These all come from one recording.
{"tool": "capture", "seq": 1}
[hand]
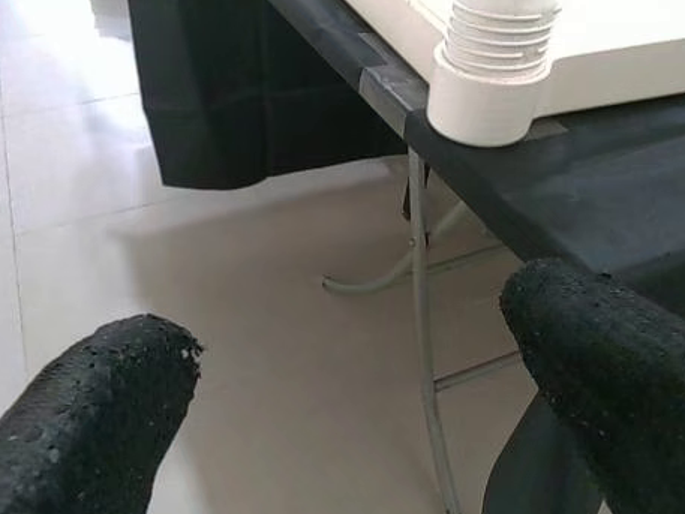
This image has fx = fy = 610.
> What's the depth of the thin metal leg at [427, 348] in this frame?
The camera is 35.6 inches from the thin metal leg at [427, 348].
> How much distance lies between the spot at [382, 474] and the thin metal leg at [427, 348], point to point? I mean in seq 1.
Just about 8.5 inches.
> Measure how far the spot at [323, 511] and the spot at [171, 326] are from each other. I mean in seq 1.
Approximately 34.4 inches.
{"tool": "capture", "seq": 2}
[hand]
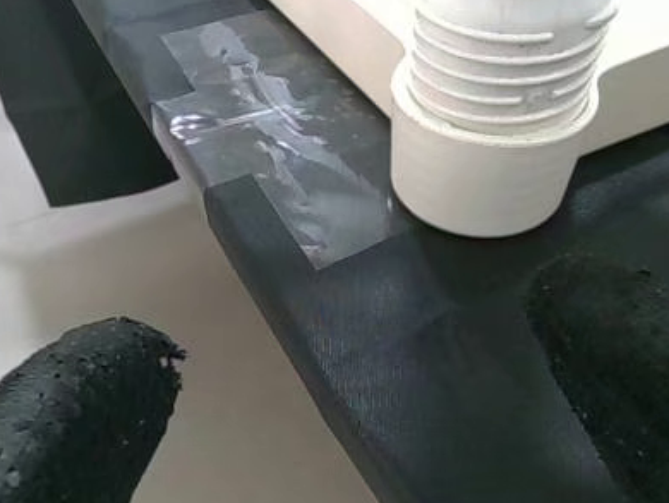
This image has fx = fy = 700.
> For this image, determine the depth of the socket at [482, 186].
Around 7.2 inches.
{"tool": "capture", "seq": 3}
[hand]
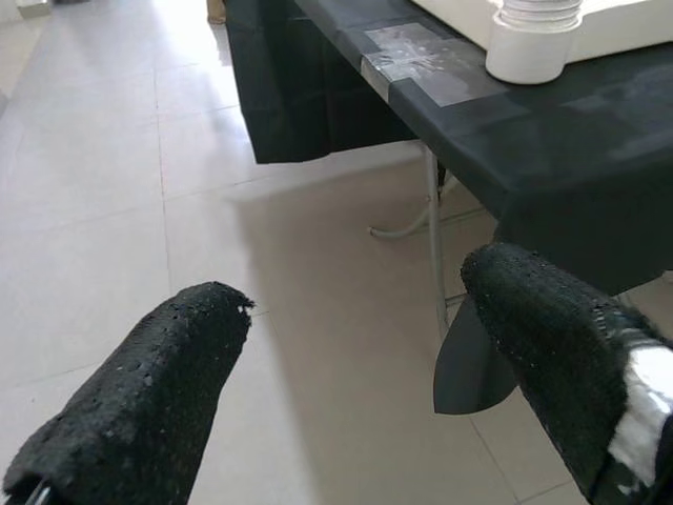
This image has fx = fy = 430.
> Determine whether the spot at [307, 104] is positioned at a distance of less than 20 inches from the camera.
no
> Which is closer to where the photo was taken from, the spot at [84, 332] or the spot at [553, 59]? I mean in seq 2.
The spot at [84, 332] is closer.
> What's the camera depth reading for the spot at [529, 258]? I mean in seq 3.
Maybe 3.5 inches.
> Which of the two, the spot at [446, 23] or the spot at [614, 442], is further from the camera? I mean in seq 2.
The spot at [446, 23] is deeper.
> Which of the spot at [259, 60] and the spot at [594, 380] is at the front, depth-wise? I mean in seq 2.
It's the spot at [594, 380].
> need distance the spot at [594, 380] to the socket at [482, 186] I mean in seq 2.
About 4.1 inches apart.
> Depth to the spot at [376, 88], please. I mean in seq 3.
It's 13.9 inches away.
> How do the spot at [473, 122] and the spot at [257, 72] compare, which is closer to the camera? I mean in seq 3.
the spot at [473, 122]
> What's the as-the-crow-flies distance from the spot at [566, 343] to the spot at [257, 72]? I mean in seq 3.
Around 38.7 inches.
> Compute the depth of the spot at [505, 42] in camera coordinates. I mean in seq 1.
Looks like 11.7 inches.
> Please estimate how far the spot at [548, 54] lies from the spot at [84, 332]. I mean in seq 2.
Roughly 4.7 inches.
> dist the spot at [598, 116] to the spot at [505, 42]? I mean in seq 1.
My estimate is 4.0 inches.
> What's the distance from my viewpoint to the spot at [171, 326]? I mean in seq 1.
Around 3.8 inches.
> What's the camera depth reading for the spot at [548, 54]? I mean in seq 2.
6.3 inches.
